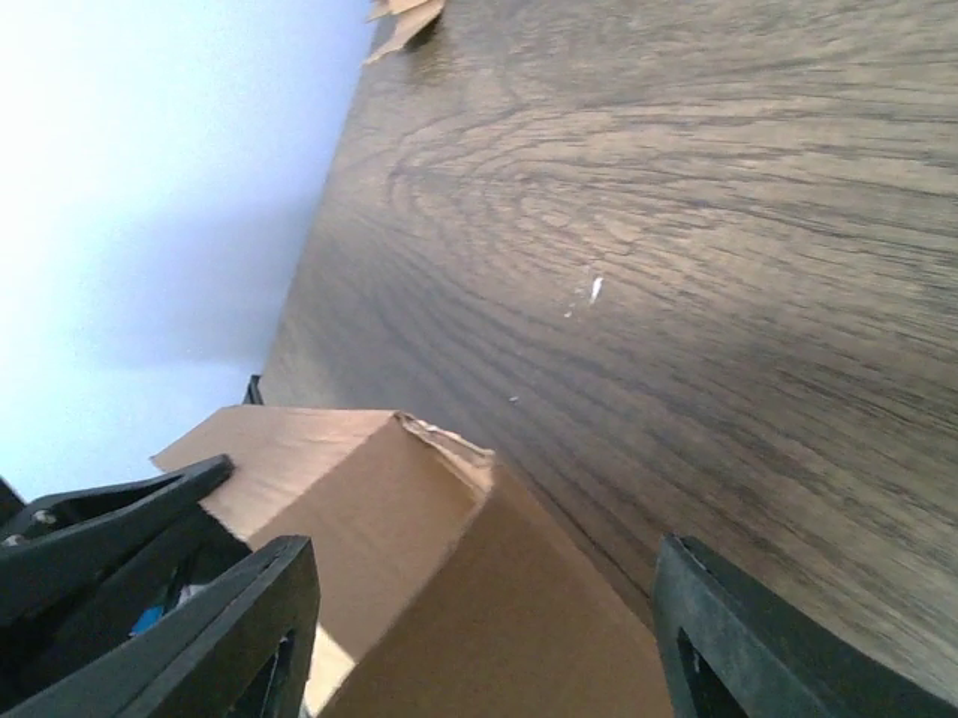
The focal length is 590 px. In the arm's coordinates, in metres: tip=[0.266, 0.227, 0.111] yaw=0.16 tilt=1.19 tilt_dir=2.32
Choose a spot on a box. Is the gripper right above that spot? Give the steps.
Box: pixel (464, 609)
Where the gripper would land: (809, 593)
Gap right in the picture ≈ -0.024 m
Gap up in the picture ≈ -0.005 m
Picture right, in the arm's axes = (cos(yaw), sin(yaw)) = (cos(0.16), sin(0.16)) = (0.987, 0.159)
Picture up, in the arm's axes = (-sin(yaw), cos(yaw)) = (-0.159, 0.987)
Move = gap right × picture right + gap up × picture up = -0.024 × (0.987, 0.159) + (-0.005) × (-0.159, 0.987) = (-0.023, -0.009) m
Goal = tip + move = (0.266, 0.227) + (-0.023, -0.009) = (0.243, 0.218) m
Distance to move = √((-0.023)² + (-0.009)²) = 0.025 m
Lined up (within 0.02 m)? 0.025 ≥ 0.02, so no
